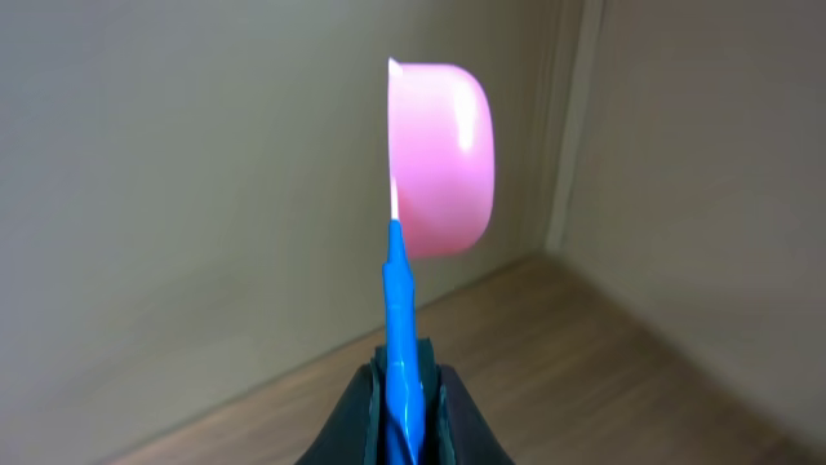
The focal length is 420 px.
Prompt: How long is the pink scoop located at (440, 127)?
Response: approx. 0.065 meters

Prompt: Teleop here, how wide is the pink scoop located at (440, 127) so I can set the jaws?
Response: approx. 0.034 meters

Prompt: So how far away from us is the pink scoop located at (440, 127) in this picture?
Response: approx. 0.133 meters

